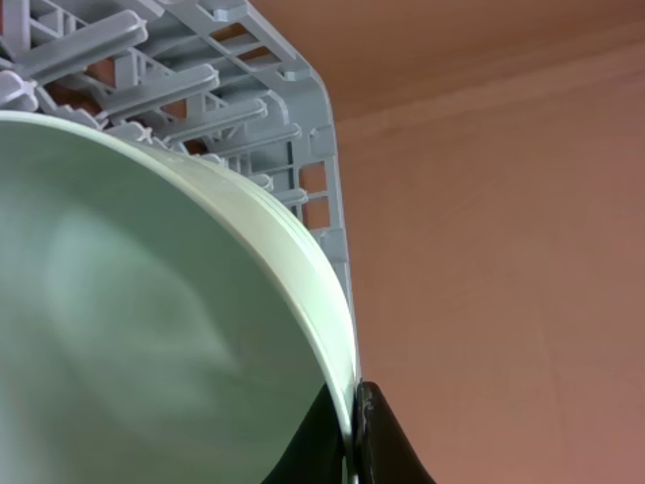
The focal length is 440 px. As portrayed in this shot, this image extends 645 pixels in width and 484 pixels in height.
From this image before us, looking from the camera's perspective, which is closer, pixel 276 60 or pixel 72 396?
pixel 72 396

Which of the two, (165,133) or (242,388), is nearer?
(242,388)

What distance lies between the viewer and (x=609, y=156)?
16.47 inches

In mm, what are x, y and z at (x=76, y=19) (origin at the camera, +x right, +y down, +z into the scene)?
(-134, -121, 244)

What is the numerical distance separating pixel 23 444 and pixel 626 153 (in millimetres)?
500

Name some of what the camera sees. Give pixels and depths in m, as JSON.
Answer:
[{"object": "pale green bowl", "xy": [96, 310], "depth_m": 0.135}]

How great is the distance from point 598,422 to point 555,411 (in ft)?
0.129

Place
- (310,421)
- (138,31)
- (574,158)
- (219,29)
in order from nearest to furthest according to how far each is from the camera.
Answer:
1. (310,421)
2. (138,31)
3. (219,29)
4. (574,158)

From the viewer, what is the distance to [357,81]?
0.449 m

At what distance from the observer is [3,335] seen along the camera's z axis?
0.407ft

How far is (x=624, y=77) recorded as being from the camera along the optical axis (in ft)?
1.361

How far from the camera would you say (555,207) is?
435 millimetres

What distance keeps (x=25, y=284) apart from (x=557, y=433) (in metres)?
0.469

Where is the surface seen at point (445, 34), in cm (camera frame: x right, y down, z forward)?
(10.9, -18.3, 37.7)

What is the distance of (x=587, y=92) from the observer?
42.6 centimetres

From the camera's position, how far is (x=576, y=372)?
0.419 m

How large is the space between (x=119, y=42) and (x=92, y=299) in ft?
0.424

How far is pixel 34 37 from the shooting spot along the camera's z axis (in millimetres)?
227
